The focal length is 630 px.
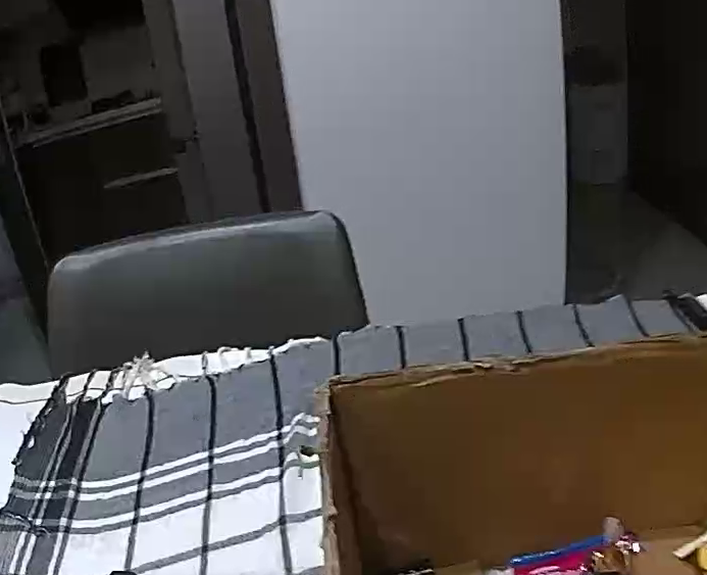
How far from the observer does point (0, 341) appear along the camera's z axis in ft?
5.25

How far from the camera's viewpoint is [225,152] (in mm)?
1472

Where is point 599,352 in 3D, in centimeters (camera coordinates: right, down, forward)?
(11.7, 2.8, 28.2)

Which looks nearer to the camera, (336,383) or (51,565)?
(336,383)

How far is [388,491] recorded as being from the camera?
0.31 m

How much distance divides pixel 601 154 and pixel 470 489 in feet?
11.10

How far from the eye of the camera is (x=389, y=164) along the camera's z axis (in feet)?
4.42

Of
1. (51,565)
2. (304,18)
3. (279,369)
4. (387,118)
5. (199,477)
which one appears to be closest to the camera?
(51,565)

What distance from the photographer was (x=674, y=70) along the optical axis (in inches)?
103.99

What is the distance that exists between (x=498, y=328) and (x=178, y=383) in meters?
0.32

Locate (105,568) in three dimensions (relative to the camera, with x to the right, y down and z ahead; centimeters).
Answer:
(-17.7, 18.9, 38.3)

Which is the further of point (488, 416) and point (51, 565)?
point (51, 565)

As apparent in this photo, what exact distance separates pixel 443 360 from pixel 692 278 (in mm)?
2113

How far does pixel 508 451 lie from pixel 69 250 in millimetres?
3475

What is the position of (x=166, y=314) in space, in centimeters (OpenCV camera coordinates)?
(-20.7, 2.5, 67.9)

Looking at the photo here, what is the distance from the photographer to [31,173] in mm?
3143

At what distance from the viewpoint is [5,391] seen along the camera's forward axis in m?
0.64

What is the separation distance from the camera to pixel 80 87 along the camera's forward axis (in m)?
3.34

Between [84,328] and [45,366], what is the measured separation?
114.5cm

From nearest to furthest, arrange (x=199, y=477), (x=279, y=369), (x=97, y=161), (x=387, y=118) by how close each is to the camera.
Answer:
(x=199, y=477) → (x=279, y=369) → (x=387, y=118) → (x=97, y=161)

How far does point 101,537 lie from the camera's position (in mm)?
412

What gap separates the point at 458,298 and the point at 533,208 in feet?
0.92

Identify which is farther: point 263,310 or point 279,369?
point 263,310
